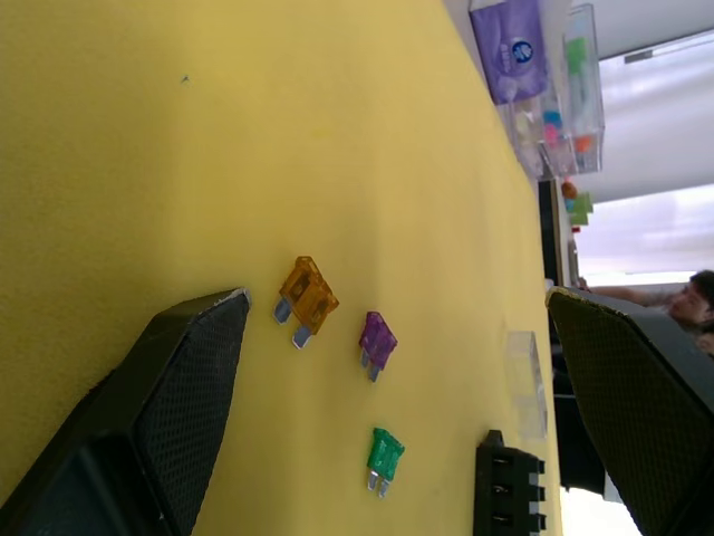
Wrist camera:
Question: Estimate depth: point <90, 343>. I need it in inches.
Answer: 2.7 inches.

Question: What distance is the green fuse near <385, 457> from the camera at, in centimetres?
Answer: 14.6 centimetres.

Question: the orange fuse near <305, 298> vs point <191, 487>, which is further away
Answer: The orange fuse near <305, 298>.

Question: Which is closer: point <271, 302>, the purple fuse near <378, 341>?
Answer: Point <271, 302>.

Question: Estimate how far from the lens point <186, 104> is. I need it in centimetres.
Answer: 9.1 centimetres.

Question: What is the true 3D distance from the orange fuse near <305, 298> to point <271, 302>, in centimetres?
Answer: 1.2 centimetres.

